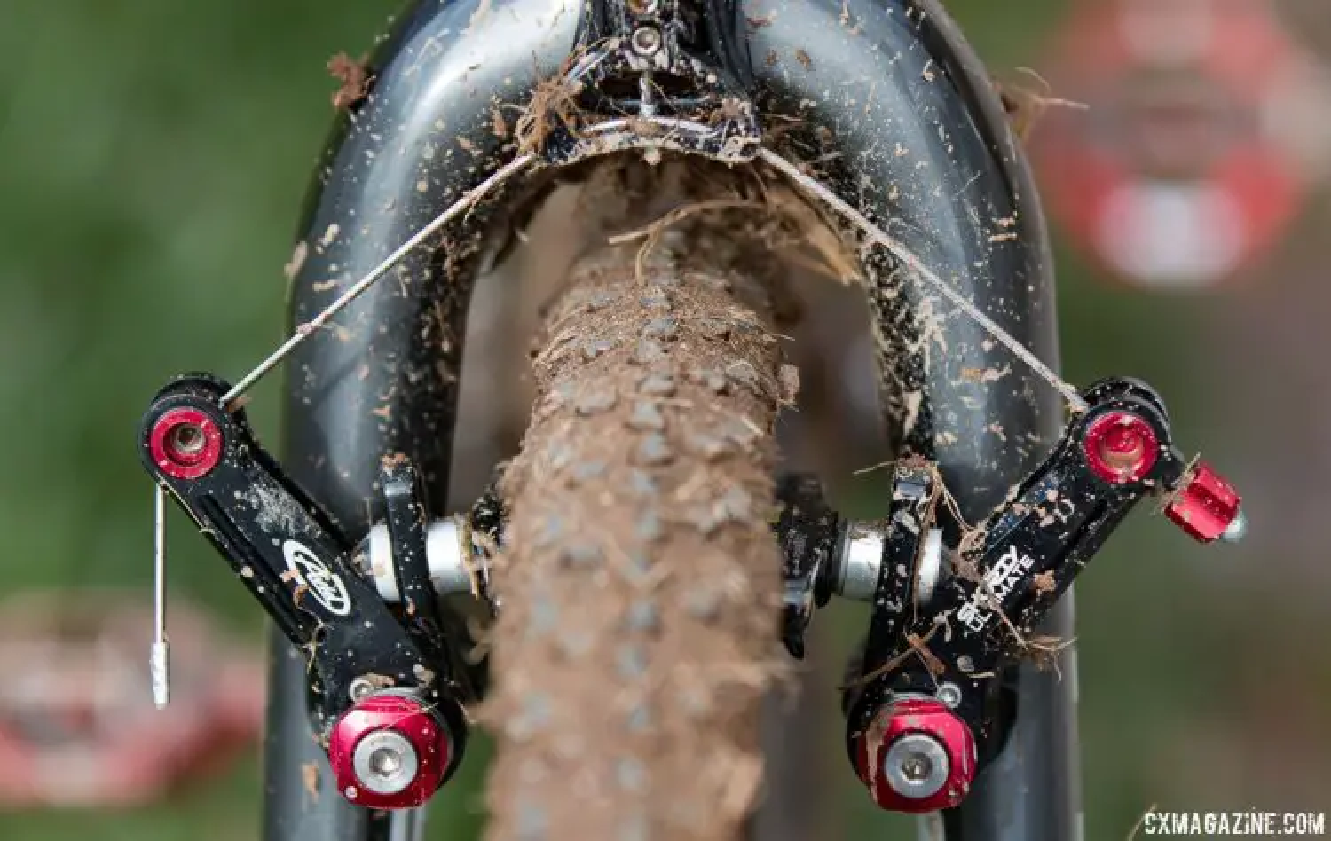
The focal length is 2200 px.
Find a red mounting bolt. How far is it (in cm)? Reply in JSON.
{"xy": [389, 753], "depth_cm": 31.9}
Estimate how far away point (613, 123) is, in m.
0.310
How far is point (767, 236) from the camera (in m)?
0.355
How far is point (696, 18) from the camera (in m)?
0.307
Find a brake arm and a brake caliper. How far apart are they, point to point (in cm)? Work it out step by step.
Brake arm: pixel (320, 591), depth ≈ 32.4 cm
Brake caliper: pixel (985, 586), depth ≈ 32.2 cm
Gap in the image plane ≈ 9.8 cm
Depth gap = 32.4 - 32.2 = 0.2 cm
Straight-line distance = √(gap in the image plane² + depth gap²) = √(9.8² + 0.2²) = 9.8 cm
